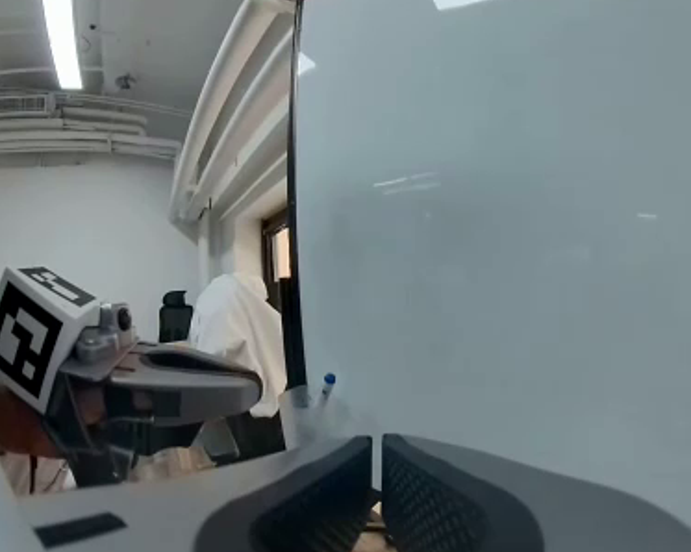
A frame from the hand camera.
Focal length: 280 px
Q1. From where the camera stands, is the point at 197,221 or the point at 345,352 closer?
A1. the point at 345,352

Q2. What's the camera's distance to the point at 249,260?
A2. 2.52 meters

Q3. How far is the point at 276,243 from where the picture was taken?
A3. 2.51 meters

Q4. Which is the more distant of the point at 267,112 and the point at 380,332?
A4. the point at 267,112

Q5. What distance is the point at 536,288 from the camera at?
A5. 0.21 meters

